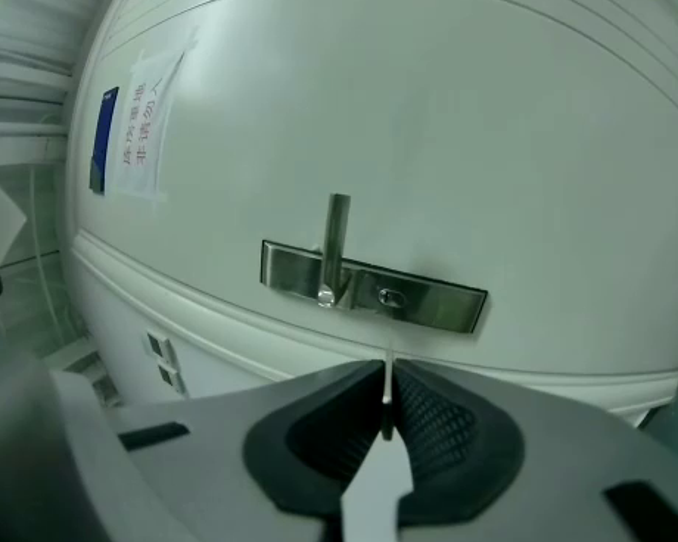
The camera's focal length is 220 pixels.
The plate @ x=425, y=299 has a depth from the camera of 278 millimetres.
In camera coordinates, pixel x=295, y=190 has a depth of 297 millimetres.
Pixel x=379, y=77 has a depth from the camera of 220 millimetres.
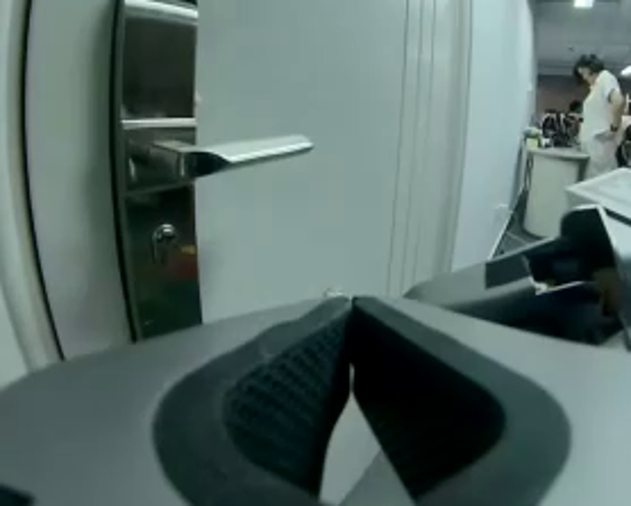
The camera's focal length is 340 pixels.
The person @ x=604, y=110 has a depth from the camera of 1909 millimetres.
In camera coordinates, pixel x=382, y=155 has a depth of 561 millimetres.
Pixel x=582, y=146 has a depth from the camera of 2181 millimetres.
